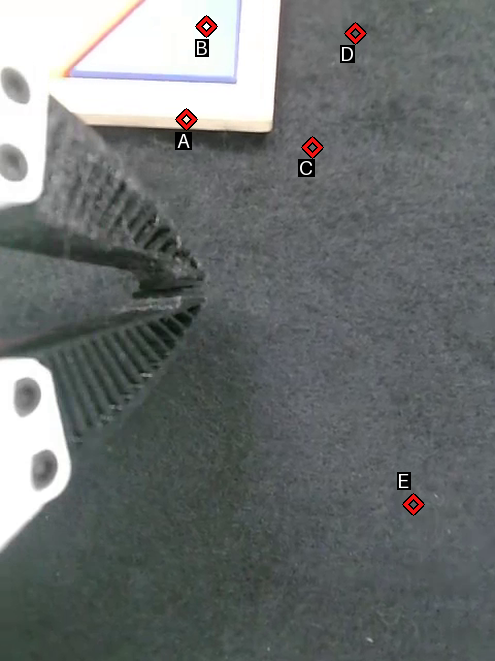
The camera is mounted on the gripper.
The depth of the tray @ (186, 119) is 136 millimetres.
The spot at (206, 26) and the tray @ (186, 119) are 28 millimetres apart.
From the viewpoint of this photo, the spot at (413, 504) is 144 millimetres away.
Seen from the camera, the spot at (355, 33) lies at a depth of 142 millimetres.
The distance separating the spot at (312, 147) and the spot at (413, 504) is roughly 113 millimetres.
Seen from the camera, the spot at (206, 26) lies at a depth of 137 millimetres.
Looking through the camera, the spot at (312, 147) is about 142 millimetres away.
